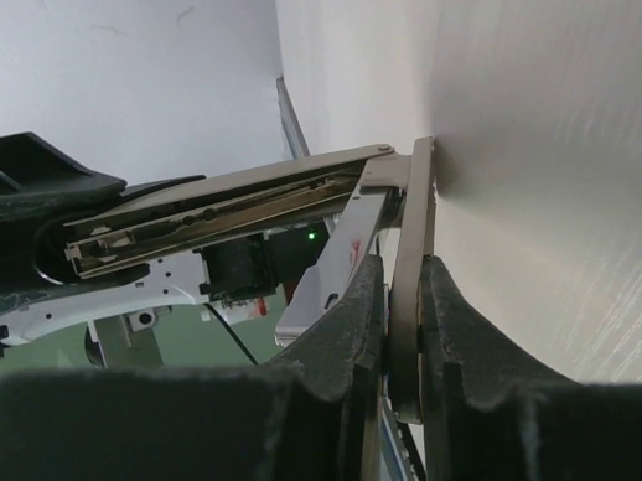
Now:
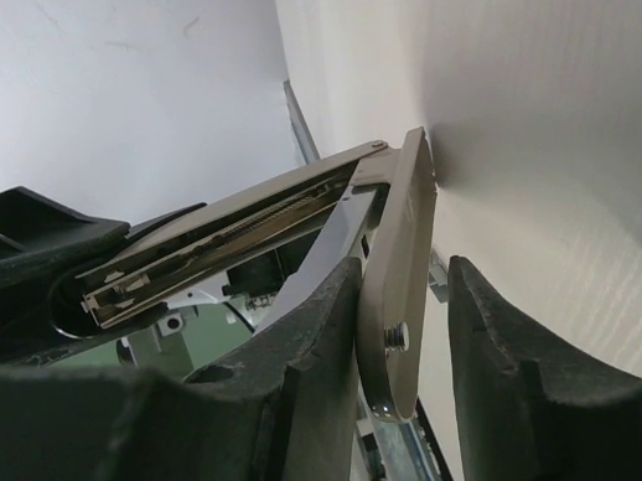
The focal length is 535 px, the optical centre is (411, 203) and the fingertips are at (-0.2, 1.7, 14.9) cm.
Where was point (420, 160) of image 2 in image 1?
[431, 169]
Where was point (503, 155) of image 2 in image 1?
[508, 172]
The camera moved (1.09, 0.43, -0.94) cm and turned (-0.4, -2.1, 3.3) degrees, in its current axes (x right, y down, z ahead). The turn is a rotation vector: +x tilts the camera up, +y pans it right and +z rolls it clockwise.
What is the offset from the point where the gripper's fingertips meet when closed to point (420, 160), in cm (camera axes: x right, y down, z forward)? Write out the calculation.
Match in image 1: (431, 169)
Lens distortion: small
Corrected for the turn = (431, 169) rotated by (0.4, 2.1, -3.3) degrees = (449, 164)
Shift in x = 449 - 420 = 29 px
Pixels from centre = 449 - 411 = 38 px
Depth = (focal length × move right - pixels from centre × move ahead) / shift = (535 × 1.09 - 38 × (-0.94)) / 29 = (583.15 - (-35.72)) / 29 = 618.87 / 29 = 21.3 cm
Right of the camera = (x - centre x) × depth / focal length = (420 - 411) × 21.3 / 535 = 0.4 cm
Down from the camera = (y - centre y) × depth / focal length = (160 - 203) × 21.3 / 535 = -1.7 cm
From the fingertips = (right, down, depth) - fingertips = (0.4, -1.7, 21.3) - (-0.2, 1.7, 14.9) = (0.6, -3.4, 6.4) cm
Between the fingers? no
